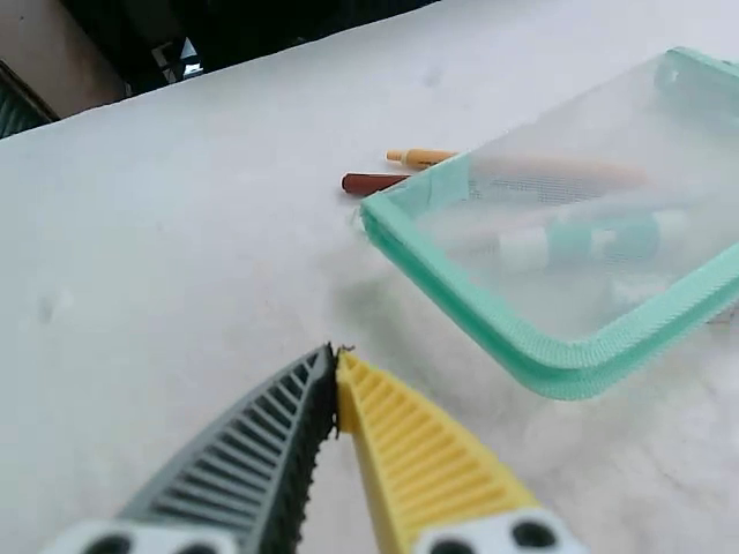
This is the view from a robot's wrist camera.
1. Judge whether the spot at pixel x=136, y=239 lies more than 100 millimeters away from the camera.
Yes.
2. Depth reading at the pouch @ x=462, y=313 in millimetres? No need to be exact.
198 millimeters.
3. Tell me how far it is between the spot at pixel x=388, y=216 and the pouch @ x=462, y=313. In millimetres, please. No need to be exact.
61 millimeters.
4. Looking at this photo, would you say the spot at pixel x=388, y=216 is nearer to the camera than the spot at pixel x=97, y=240?
Yes.
5. Which one's nearer, the spot at pixel x=659, y=517 or the spot at pixel x=7, y=388?
The spot at pixel x=659, y=517.
